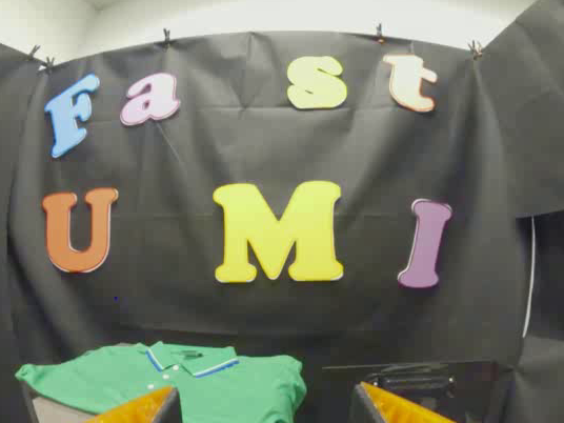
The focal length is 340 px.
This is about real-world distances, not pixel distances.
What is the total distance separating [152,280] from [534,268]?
1.190 metres

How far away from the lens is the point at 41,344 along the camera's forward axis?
37.31 inches

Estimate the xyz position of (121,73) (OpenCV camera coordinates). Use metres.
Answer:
(-0.608, -0.648, 1.112)

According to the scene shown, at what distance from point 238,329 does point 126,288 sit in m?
0.396

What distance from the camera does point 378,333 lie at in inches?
36.82

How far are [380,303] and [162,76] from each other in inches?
45.08

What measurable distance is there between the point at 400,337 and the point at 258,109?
92.4 centimetres

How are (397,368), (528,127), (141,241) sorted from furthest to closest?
(141,241)
(528,127)
(397,368)

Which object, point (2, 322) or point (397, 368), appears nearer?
point (397, 368)

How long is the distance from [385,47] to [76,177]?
121.7 centimetres

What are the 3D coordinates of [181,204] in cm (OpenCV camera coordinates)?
(-30.6, -3.0, 101.0)

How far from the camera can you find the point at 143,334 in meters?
0.965

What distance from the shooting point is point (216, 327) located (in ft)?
3.140

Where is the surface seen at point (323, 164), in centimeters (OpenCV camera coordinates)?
(12.3, -16.2, 99.8)

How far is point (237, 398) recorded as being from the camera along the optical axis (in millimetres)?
366

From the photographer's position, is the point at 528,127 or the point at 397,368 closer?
the point at 397,368

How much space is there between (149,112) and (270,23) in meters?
0.584

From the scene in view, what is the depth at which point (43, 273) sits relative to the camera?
98.5cm

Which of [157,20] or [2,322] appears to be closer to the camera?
[2,322]

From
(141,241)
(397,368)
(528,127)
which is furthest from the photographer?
(141,241)

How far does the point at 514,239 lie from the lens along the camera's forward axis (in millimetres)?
849

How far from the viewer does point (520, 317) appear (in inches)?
31.89

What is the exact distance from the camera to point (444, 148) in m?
0.978
